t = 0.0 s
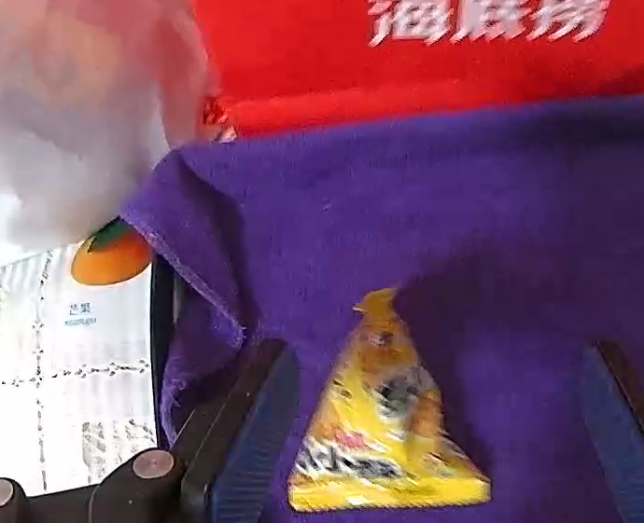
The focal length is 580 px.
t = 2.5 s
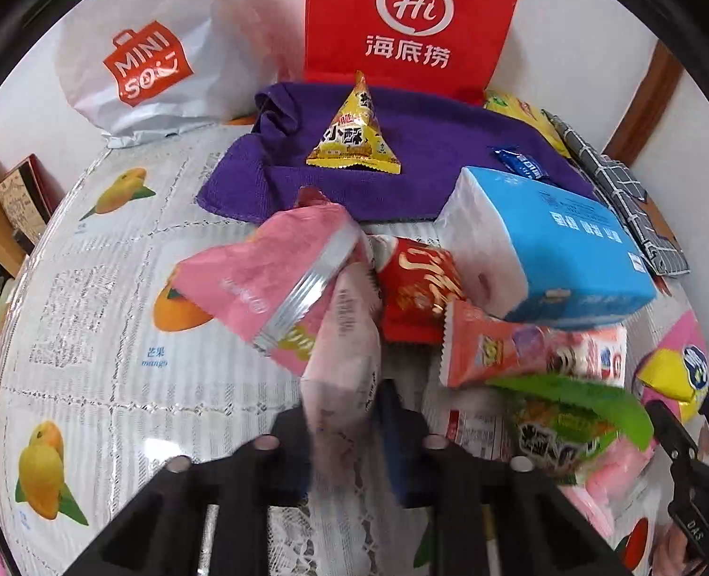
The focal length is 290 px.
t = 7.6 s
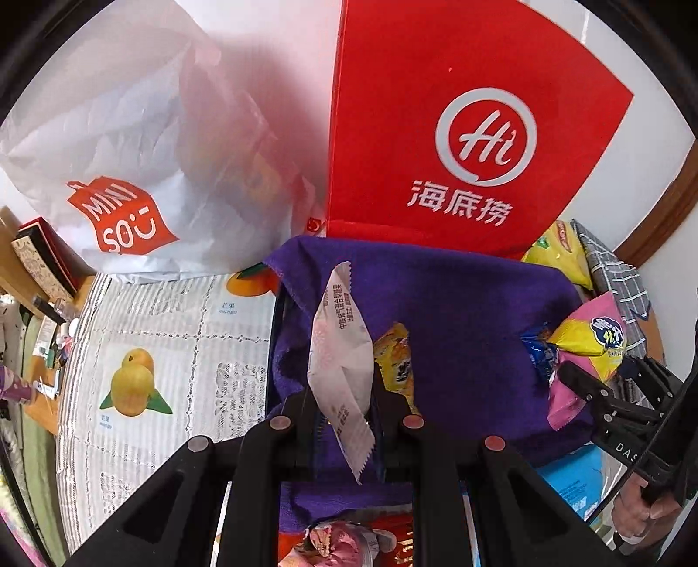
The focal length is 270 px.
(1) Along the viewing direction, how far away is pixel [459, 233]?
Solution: 8.9 in from the camera.
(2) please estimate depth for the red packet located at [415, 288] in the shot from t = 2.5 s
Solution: Close to 5.0 in.
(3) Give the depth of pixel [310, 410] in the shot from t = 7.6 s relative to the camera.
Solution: Approximately 3.1 in.
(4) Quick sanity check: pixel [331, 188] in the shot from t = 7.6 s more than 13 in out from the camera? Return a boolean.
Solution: False
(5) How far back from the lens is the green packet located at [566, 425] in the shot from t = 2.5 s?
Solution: Roughly 2.9 in from the viewpoint.
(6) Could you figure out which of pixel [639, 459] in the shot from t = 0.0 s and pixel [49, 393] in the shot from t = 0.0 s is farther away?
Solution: Pixel [49, 393] in the shot from t = 0.0 s is the farther one.
